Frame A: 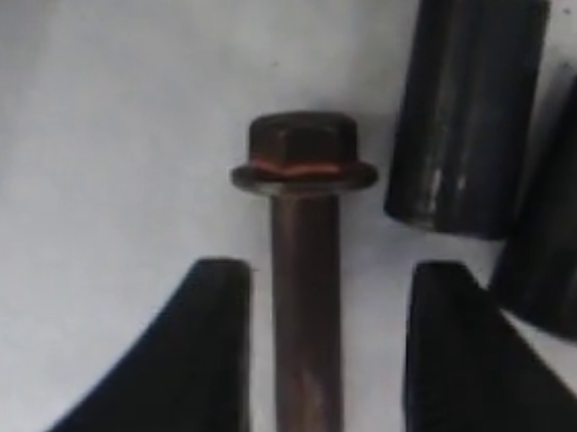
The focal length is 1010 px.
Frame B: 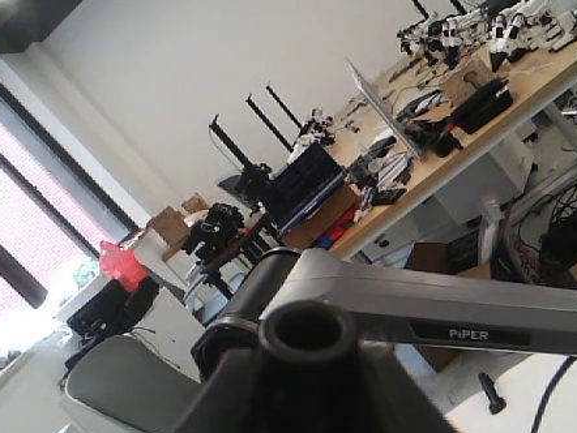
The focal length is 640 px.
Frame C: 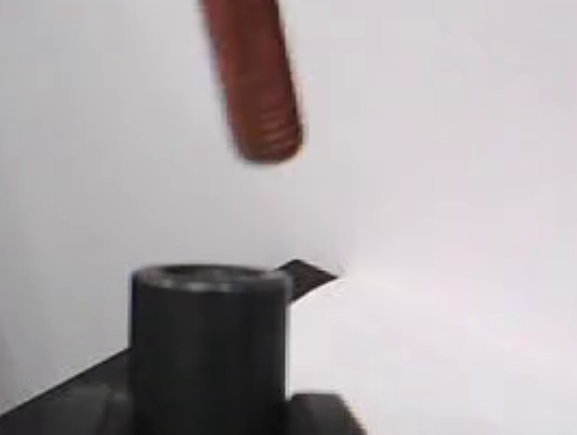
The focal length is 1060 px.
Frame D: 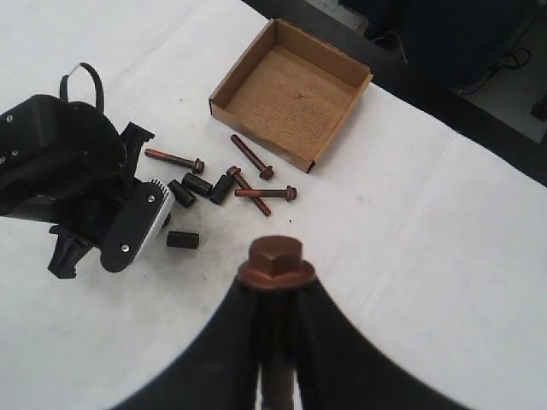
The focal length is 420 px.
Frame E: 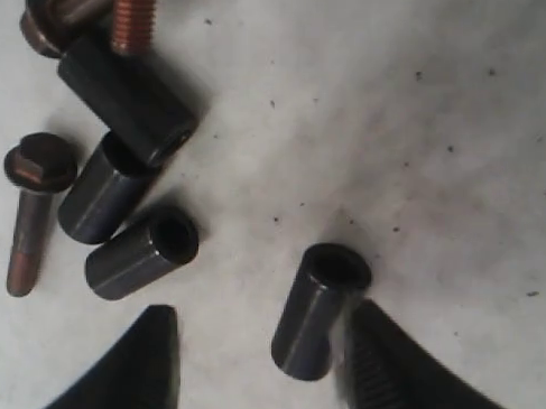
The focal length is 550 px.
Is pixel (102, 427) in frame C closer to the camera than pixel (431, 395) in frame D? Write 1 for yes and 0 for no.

0

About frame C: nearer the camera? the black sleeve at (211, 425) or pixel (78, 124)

black sleeve at (211, 425)

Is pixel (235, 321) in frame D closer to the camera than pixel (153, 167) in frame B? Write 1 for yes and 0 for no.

1

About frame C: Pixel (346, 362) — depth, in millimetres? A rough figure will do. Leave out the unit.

873

